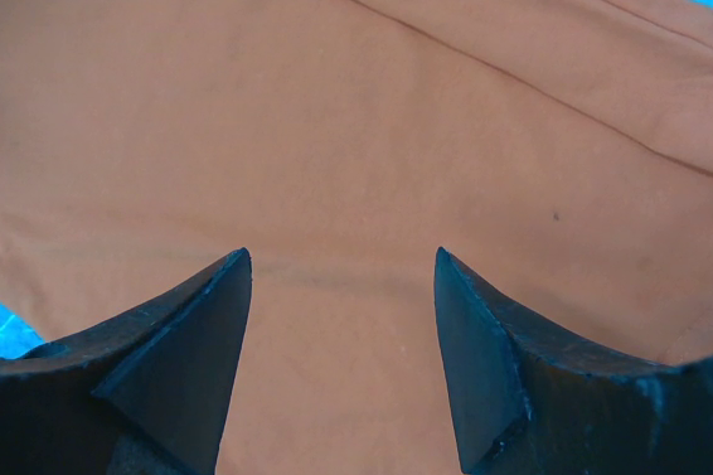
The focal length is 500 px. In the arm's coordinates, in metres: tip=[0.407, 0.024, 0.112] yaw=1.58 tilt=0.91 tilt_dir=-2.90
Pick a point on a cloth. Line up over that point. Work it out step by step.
Cloth: pixel (340, 90)
Going straight down, the gripper lands at: (405, 240)
Error right in the image ≈ -0.033 m
Error up in the image ≈ 0.075 m
Image right, in the arm's axes = (cos(yaw), sin(yaw)) = (cos(1.58), sin(1.58)) = (-0.009, 1.000)
Image up, in the arm's axes = (-sin(yaw), cos(yaw)) = (-1.000, -0.009)
Move = error right × image right + error up × image up = -0.033 × (-0.009, 1.000) + 0.075 × (-1.000, -0.009) = (-0.075, -0.034) m
New position = tip + move = (0.407, 0.024) + (-0.075, -0.034) = (0.332, -0.010) m
Length of the move = √((-0.075)² + (-0.034)²) = 0.082 m
Lined up before moving (within 0.02 m)? 0.082 ≥ 0.02, so no
